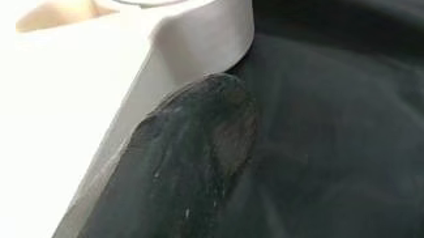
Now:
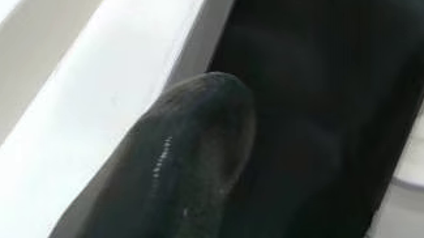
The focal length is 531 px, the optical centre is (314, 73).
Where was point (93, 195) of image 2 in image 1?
on the gripper
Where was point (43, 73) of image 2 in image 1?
out of view
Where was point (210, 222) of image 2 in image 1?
on the gripper
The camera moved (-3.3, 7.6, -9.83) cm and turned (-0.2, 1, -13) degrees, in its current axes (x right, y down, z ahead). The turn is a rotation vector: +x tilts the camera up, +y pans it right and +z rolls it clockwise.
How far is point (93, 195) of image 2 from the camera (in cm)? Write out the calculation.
Match in image 1: it moves with the camera, so can't triangulate
Depth ≈ 6.3 cm
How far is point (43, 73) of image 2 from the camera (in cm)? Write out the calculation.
Match in image 1: out of view, so can't triangulate
Depth ≈ 18.0 cm
